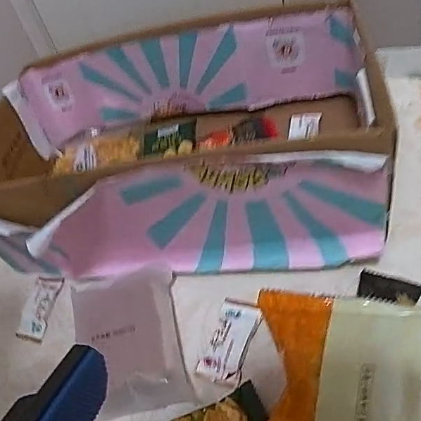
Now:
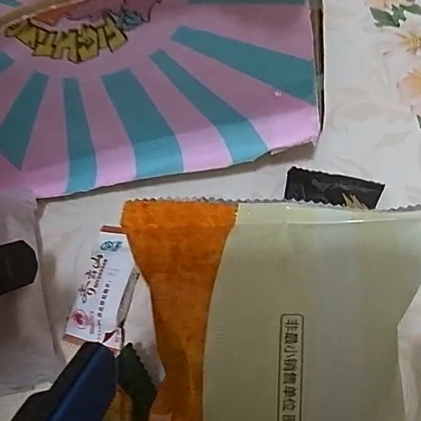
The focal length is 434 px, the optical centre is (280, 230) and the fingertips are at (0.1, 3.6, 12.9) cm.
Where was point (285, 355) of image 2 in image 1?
[362, 387]
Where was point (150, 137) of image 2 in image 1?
[267, 242]
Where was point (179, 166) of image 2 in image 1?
[286, 264]
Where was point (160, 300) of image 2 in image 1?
[290, 354]
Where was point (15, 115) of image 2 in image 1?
[173, 216]
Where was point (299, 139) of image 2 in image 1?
[370, 252]
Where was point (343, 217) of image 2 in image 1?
[396, 311]
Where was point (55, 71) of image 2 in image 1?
[212, 195]
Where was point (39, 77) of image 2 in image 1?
[199, 196]
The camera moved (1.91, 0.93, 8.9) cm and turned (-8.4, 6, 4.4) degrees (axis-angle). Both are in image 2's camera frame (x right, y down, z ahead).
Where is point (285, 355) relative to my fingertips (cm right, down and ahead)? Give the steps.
Match in image 1: (362, 387)
Lens distortion: too large to triangulate
Depth by eye: about 9.7 cm
Right of the camera = (x - centre x) * depth / focal length = (285 - 280) * 9.7 / 434 = 0.1 cm
Down from the camera = (y - centre y) * depth / focal length = (355 - 230) * 9.7 / 434 = 2.8 cm
Offset = (right, down, depth) - fingertips = (0.1, 2.8, 9.7) - (0.1, 3.6, 12.9) = (0.0, -0.8, -3.2) cm
Between the fingers? maybe
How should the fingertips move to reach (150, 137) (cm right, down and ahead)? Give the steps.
Match in image 1: (267, 242)
Lens distortion: too large to triangulate
Depth by eye: about 17.9 cm
Right of the camera: about -5.7 cm
Down from the camera: about -4.0 cm
Offset = (right, down, depth) - fingertips = (-5.7, -4.0, 17.9) - (0.1, 3.6, 12.9) = (-5.8, -7.6, 5.0) cm
Between the fingers? no
